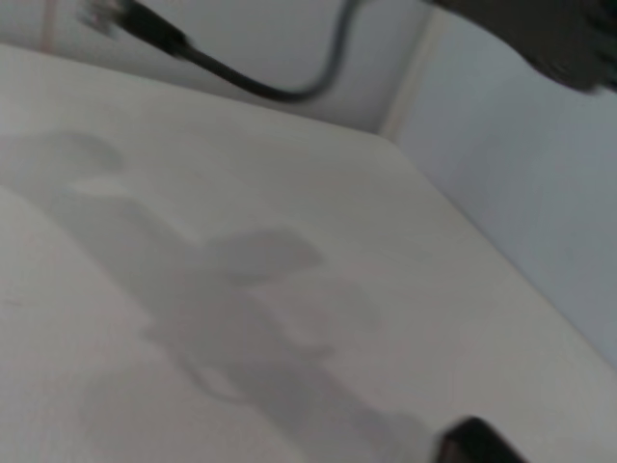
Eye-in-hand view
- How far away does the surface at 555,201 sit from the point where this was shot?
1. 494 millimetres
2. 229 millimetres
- 1.
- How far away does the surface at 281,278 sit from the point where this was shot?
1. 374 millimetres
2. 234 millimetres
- 1.
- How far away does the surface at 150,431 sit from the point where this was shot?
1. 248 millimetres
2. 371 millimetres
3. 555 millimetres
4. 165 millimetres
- 1.
